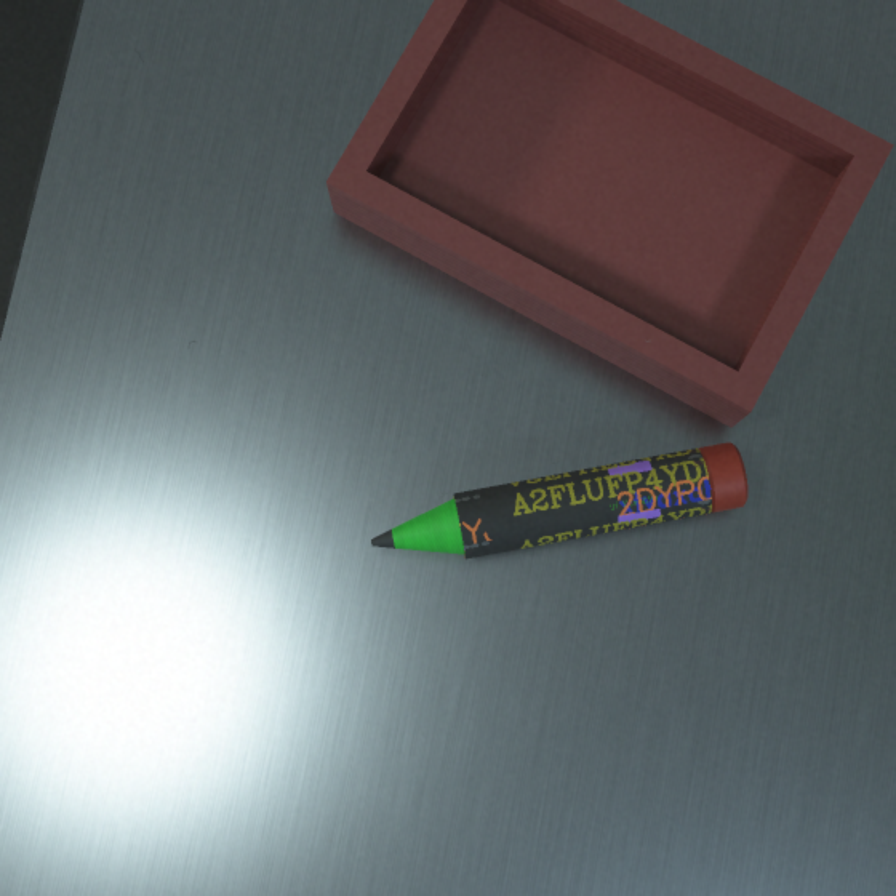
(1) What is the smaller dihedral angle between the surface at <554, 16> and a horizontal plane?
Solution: About 90°.
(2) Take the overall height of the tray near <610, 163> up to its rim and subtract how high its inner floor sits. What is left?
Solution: About 0.02m.
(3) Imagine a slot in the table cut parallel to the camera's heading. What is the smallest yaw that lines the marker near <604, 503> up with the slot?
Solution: About 80°.
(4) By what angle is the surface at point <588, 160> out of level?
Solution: About 0°.
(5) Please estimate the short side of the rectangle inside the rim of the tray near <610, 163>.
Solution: About 0.07m.
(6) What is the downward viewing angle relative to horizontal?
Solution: About 82°.
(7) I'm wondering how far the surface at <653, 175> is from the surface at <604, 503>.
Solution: About 0.10m.
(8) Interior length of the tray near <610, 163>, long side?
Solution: About 0.12m.
